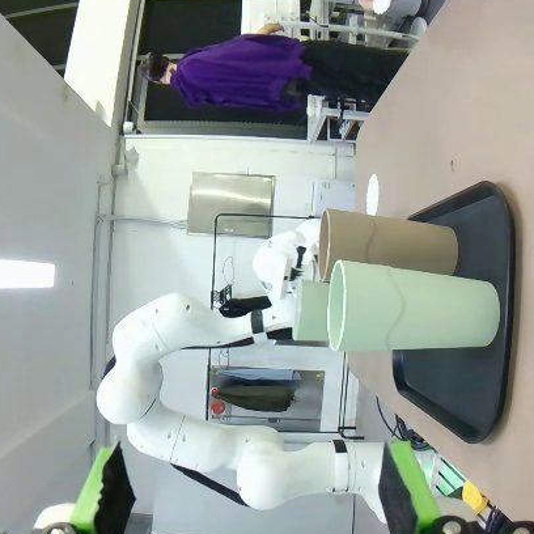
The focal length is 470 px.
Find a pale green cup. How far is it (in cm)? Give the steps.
Pixel: (386, 308)
Edges: (410, 349), (417, 272)
Apparent size = sqrt((417 - 410)**2 + (349 - 272)**2) = 77 px
Real size ~ 7.2 cm
Depth = focal length * real size / apparent size = 470 * 7.2 / 77 = 43.9 cm
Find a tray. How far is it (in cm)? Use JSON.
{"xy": [456, 384], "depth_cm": 50.0}
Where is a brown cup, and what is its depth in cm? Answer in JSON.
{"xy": [360, 237], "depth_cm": 50.3}
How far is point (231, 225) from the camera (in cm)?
441.5
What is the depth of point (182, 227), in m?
4.453
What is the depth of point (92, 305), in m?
4.214
